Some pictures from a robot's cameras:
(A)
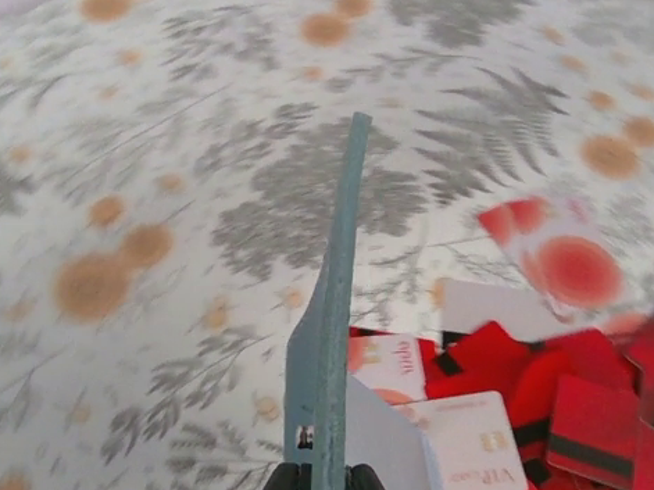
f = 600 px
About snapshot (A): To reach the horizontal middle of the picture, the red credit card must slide left.
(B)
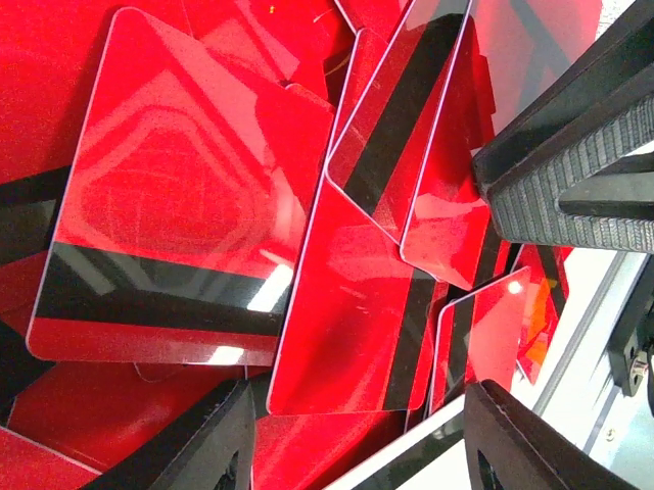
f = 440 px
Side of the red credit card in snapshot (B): left.
